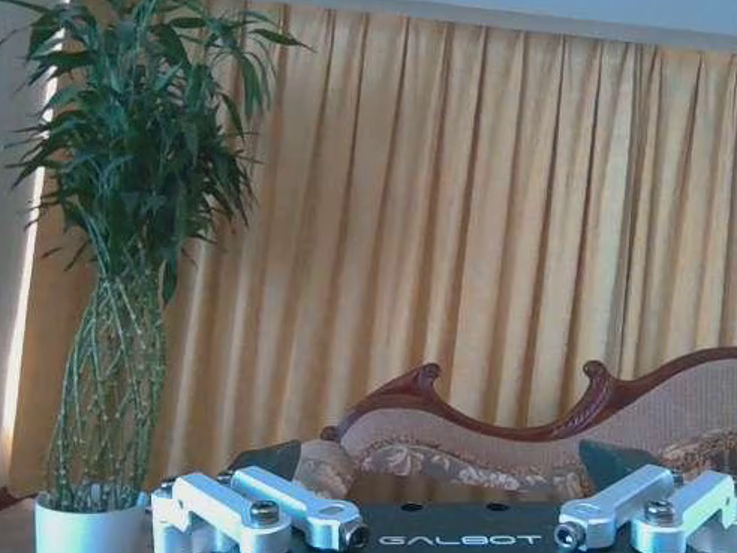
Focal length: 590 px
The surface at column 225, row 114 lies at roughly 2.62 m from the camera.
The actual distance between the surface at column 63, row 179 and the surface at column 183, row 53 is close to 0.58 m.
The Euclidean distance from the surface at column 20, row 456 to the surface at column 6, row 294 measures 0.71 m.
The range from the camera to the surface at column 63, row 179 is 1.94 m.
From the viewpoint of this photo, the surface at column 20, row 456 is 2.64 m away.
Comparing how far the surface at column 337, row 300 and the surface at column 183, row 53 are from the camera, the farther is the surface at column 337, row 300.
